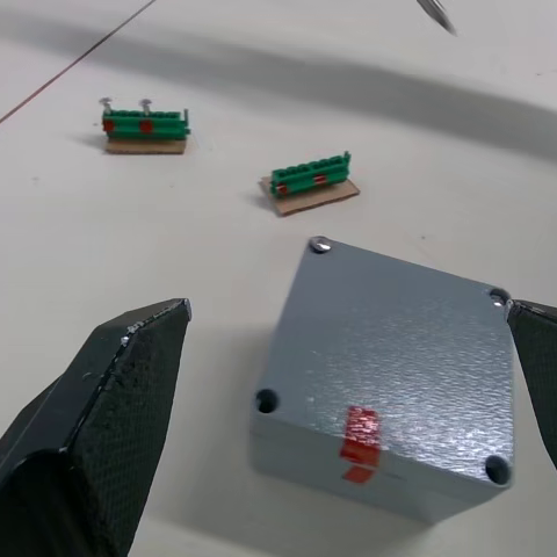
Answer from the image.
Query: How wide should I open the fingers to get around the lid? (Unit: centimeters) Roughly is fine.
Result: 7 cm
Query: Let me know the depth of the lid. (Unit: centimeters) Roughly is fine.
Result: 14 cm
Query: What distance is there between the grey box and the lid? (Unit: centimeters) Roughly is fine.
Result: 3 cm
